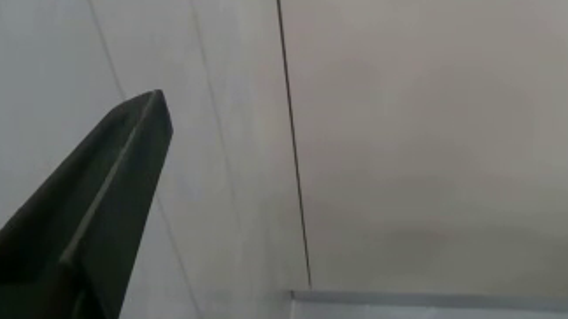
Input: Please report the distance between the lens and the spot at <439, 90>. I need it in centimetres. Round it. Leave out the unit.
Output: 48
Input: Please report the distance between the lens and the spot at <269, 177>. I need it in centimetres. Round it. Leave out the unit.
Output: 56
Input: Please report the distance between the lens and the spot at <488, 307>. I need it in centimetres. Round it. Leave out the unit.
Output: 79
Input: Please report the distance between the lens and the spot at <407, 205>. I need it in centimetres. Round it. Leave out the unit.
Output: 58
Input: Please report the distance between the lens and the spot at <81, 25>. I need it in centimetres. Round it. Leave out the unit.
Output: 21
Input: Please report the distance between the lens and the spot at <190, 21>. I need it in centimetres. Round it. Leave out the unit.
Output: 33
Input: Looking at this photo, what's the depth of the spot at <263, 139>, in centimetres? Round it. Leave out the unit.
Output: 53
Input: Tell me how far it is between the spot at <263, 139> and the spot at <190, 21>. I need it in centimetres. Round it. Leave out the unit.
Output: 21
